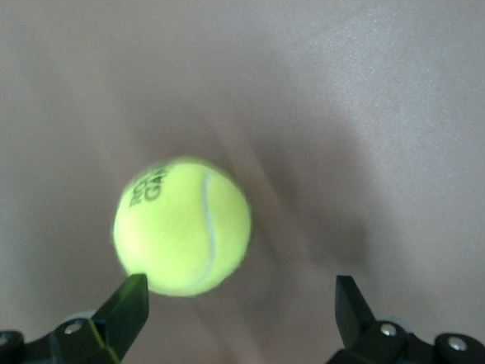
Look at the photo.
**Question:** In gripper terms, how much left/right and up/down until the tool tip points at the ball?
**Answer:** 0.027 meters left / 0.036 meters up

